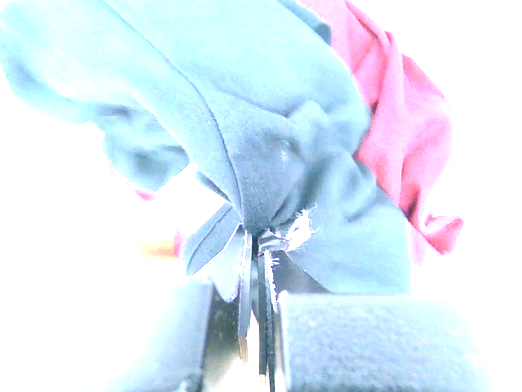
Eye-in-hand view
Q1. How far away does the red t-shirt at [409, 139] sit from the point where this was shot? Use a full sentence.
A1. Measured from the camera, the red t-shirt at [409, 139] is 20.0 centimetres away.

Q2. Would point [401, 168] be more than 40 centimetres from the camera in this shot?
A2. no

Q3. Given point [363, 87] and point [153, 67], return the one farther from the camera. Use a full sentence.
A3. Of the pair point [363, 87] and point [153, 67], the one farther out is point [363, 87].

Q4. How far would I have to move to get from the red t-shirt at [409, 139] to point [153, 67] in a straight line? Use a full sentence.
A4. In the real scene, the red t-shirt at [409, 139] and point [153, 67] are separated by 15.6 centimetres, point to point.

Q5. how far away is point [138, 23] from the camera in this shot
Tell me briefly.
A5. The photo places point [138, 23] at a depth of 16.2 centimetres.

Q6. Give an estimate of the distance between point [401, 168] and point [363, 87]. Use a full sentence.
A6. Measured in 3D, the distance from point [401, 168] to point [363, 87] is 5.7 centimetres.

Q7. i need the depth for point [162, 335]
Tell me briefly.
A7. Measured from the camera, point [162, 335] is 3.5 centimetres away.

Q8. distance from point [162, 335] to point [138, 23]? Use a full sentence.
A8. Taking depth into account, point [162, 335] and point [138, 23] are 17.2 centimetres apart.

